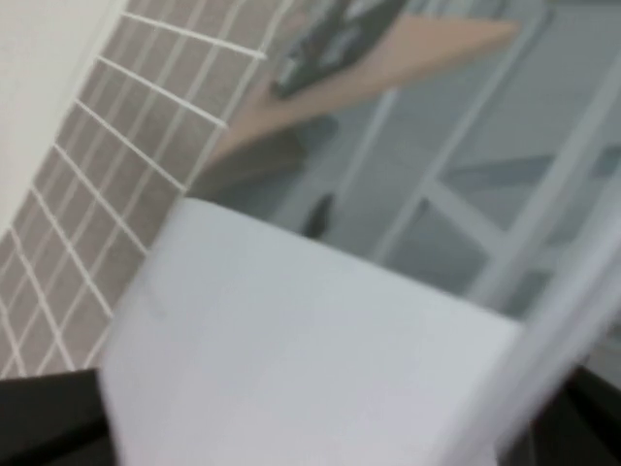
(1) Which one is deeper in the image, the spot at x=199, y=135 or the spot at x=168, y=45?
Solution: The spot at x=168, y=45 is deeper.
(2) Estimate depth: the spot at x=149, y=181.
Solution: Looks like 0.344 meters.
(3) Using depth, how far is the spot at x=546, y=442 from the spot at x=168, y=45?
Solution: It's about 0.371 meters.
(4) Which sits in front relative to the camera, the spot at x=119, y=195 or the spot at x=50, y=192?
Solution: The spot at x=119, y=195 is closer.
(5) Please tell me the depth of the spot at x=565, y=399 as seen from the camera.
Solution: Its depth is about 0.097 meters.
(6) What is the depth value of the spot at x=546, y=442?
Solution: Somewhere near 0.085 meters.
